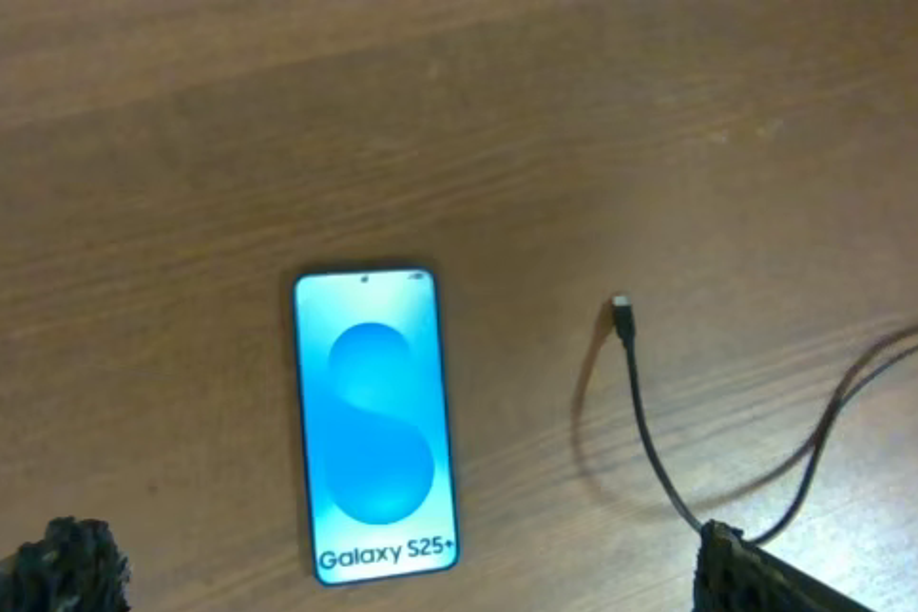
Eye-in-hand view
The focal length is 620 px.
Q1. Would a 40 cm advance of the TCP along its approach vector fall short of the phone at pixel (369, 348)?
A1. no

Q2. What's the lateral misalignment of the phone relative to the jaws?
A2. 2.5 cm left.

